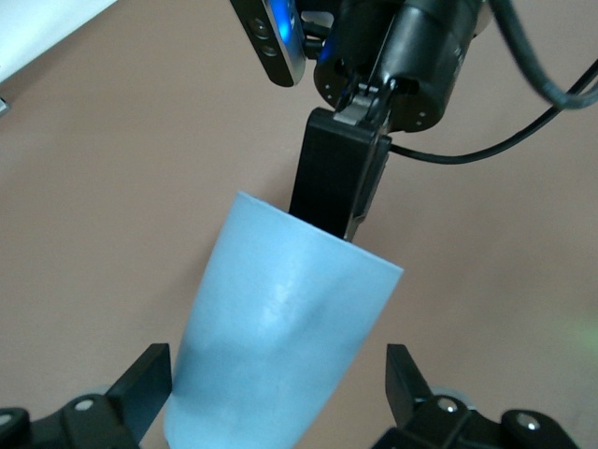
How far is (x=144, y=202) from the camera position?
0.510m

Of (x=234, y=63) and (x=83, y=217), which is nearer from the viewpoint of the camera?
(x=83, y=217)

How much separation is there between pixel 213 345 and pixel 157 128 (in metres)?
0.479

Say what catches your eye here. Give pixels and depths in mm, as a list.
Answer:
- cup [280, 327]: 120 mm

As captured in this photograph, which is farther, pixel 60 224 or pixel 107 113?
pixel 107 113

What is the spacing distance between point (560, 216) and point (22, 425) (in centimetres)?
72.0

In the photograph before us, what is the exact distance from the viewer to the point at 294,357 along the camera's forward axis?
0.405 feet

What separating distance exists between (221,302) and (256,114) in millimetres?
477

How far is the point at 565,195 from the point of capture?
610mm

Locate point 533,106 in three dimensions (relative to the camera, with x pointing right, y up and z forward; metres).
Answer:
(0.399, 0.211, 0.619)

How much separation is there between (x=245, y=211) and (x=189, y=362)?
0.065 meters

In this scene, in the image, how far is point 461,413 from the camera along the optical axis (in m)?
0.101

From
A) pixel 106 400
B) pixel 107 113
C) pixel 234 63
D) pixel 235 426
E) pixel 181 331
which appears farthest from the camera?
pixel 234 63

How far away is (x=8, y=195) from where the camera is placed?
48.6 cm

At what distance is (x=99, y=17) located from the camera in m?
0.550

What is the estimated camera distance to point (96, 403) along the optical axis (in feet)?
0.341

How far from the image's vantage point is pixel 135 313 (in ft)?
1.585

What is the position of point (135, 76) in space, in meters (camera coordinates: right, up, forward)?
(-0.250, 0.229, 0.541)
